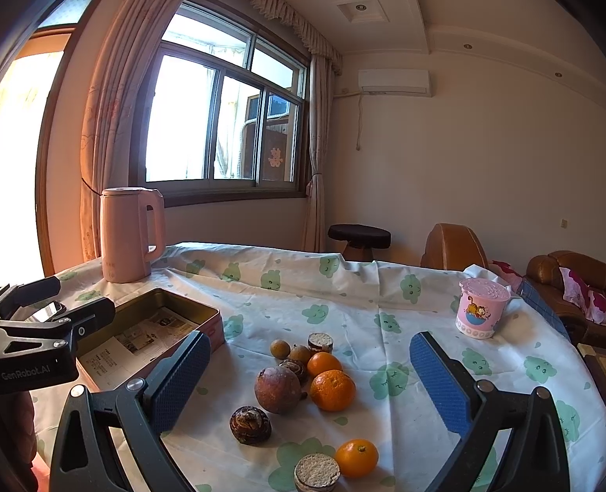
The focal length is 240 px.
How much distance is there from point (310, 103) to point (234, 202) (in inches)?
54.06

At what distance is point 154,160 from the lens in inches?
45.82

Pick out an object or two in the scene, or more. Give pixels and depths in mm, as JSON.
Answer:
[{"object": "fruits", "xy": [332, 391], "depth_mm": 198}]

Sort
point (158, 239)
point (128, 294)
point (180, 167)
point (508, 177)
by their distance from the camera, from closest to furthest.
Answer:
point (128, 294) < point (158, 239) < point (180, 167) < point (508, 177)

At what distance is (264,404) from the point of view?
18.5 centimetres

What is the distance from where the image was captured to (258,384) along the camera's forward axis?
0.196 metres

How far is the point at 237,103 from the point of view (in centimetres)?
163.6

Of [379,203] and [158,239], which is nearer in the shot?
[158,239]

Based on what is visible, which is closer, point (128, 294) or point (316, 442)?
point (316, 442)

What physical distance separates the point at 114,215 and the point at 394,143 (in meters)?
2.522

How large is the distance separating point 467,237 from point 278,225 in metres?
1.561

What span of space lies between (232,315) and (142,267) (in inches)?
11.84

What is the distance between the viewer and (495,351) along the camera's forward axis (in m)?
0.271

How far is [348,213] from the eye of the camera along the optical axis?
2.638m

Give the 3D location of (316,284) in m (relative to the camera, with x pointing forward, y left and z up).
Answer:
(0.470, -0.027, -0.077)

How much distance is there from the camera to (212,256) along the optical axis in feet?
1.746

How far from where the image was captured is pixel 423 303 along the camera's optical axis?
1.378 feet

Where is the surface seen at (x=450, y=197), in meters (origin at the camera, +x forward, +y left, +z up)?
(2.072, -1.481, 0.519)
